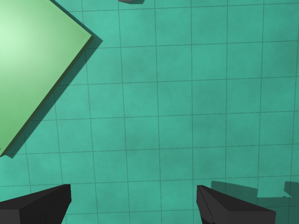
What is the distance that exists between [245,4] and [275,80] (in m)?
0.10

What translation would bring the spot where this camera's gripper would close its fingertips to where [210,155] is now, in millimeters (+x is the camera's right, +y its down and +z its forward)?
(89, 6, 126)

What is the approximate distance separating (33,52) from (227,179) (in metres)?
0.29

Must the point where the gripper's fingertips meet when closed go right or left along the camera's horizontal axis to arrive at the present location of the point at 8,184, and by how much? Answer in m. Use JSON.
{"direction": "left", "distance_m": 0.174}

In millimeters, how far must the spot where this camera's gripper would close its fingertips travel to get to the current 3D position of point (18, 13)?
240

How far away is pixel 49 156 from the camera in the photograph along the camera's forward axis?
24.3 centimetres

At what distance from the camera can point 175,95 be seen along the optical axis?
23.4cm

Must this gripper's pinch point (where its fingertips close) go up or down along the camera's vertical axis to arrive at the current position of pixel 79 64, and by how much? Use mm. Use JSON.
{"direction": "up", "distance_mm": 108}

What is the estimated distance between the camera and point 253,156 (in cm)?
24.3

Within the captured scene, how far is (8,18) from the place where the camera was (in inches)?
8.65

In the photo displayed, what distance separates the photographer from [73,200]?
0.25m

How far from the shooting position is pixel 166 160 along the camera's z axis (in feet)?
0.80

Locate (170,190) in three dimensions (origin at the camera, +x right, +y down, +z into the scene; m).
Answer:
(0.028, 0.104, 0.249)

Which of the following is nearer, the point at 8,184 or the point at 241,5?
the point at 241,5

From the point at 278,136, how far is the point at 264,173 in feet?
0.16

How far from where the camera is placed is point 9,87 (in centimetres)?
22.9

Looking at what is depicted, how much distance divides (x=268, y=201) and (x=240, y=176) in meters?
0.05

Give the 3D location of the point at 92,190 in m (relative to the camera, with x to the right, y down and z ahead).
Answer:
(-0.075, 0.103, 0.248)

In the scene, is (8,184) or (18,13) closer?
(18,13)

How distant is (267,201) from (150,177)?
158 mm

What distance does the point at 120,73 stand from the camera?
231 millimetres

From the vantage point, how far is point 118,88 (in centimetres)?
23.3

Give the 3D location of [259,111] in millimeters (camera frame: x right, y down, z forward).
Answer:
(137, 0, 237)

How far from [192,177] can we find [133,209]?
89 mm
